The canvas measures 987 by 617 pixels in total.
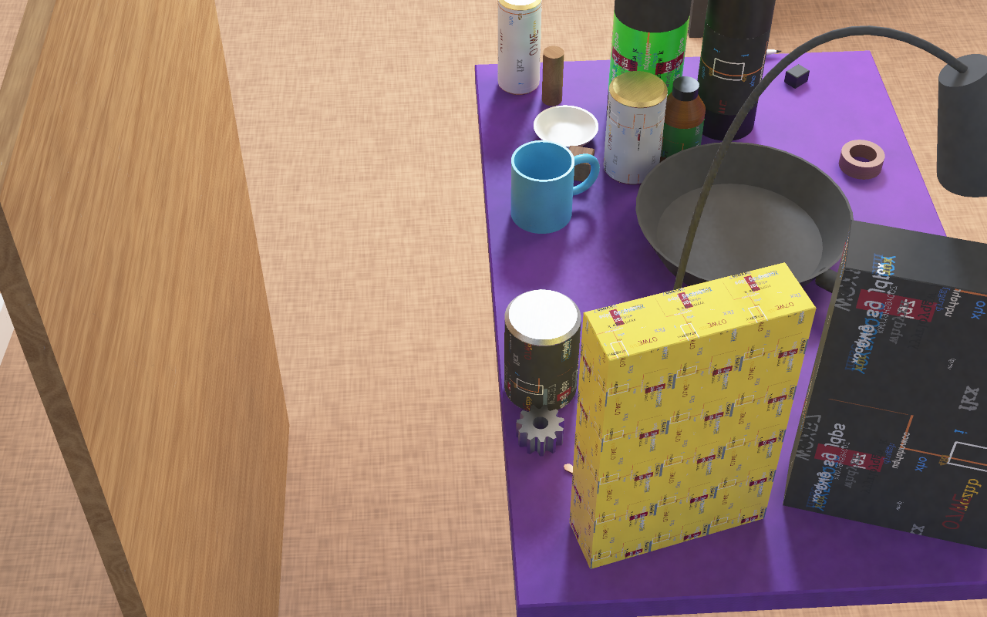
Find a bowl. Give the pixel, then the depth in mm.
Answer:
(566, 126), 1682 mm

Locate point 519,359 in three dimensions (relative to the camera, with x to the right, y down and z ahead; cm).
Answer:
(2.5, 4.9, 132.1)

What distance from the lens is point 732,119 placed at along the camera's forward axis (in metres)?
1.64

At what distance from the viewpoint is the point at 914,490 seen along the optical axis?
123.1 centimetres

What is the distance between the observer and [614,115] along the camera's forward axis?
154.9cm

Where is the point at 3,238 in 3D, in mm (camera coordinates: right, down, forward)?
(-306, -44, 853)

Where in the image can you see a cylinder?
(552, 75)

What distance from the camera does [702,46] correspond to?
160.9 cm

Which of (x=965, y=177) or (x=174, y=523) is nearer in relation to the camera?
(x=965, y=177)

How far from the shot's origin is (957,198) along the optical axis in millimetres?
2697

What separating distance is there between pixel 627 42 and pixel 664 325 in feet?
2.00

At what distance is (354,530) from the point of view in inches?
85.11

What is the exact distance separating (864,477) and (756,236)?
1.281 ft

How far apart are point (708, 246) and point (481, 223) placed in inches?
45.30

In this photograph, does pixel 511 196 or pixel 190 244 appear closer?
pixel 190 244

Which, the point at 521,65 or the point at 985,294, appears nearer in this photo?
the point at 985,294

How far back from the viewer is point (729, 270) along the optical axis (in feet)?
4.95

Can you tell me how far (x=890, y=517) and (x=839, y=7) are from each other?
2126 millimetres

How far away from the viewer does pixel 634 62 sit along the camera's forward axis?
5.231ft
